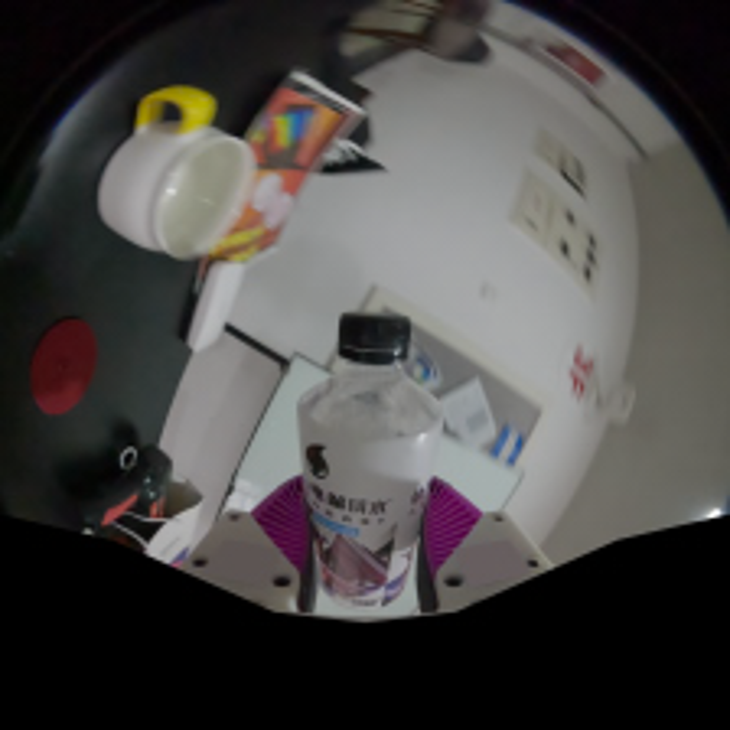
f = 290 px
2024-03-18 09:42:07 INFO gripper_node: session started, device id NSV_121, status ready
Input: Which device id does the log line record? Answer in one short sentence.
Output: The device id recorded is NSV_121.
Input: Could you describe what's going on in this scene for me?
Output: A gripper with purple ridged pads is holding a bottle in an indoor space, seen through a wide fisheye view. On the left, a dark surface holds a cup, a colourful printed item and a few other things. A pale wall with outlets and switches is on the right.
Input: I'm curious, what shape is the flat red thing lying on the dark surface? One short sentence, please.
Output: It is round, like a disc.
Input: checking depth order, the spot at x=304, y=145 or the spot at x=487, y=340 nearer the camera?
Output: The spot at x=304, y=145.
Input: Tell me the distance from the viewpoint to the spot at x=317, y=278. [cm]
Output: 112 cm.
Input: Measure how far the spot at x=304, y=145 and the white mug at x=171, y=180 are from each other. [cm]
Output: 29 cm.
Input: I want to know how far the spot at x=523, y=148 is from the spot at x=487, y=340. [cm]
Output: 141 cm.
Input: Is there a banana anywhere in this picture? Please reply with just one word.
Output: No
